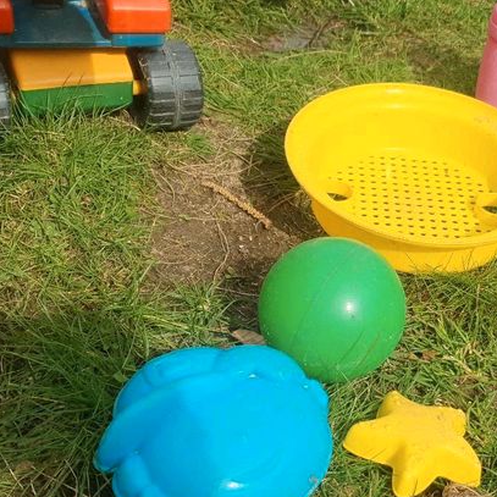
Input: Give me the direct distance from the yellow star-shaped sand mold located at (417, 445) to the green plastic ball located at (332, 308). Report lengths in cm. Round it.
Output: 10
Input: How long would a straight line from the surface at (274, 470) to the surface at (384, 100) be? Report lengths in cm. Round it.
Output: 39
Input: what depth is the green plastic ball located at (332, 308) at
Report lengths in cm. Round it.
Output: 72
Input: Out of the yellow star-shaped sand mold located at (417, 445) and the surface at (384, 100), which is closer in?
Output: yellow star-shaped sand mold located at (417, 445)
